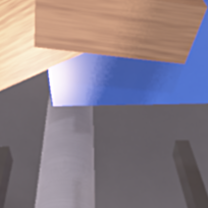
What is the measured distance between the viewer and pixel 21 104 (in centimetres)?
134.0

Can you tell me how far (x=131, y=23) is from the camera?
0.698 ft

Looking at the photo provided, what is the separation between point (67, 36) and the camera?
0.216 metres

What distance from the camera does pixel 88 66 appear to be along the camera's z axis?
29.8 centimetres
